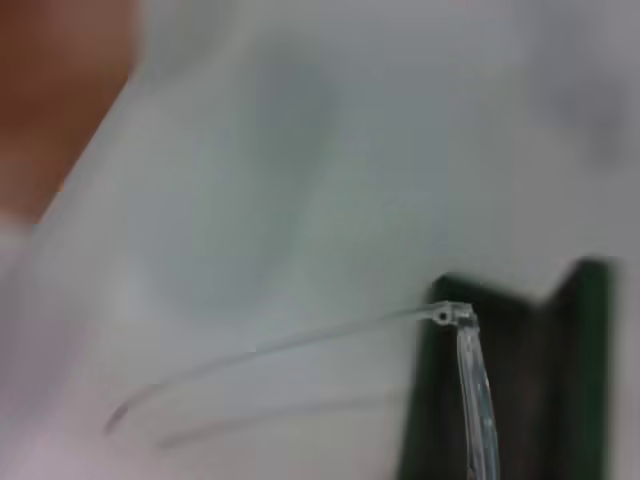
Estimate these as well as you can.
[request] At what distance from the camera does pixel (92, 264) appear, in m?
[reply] 0.307 m
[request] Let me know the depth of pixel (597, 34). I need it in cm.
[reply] 46.4 cm
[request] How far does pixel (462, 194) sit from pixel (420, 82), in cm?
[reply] 8.4 cm
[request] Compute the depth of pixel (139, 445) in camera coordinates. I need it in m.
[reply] 0.283 m
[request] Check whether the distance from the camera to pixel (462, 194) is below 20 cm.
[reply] no
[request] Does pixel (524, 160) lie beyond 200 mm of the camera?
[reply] yes
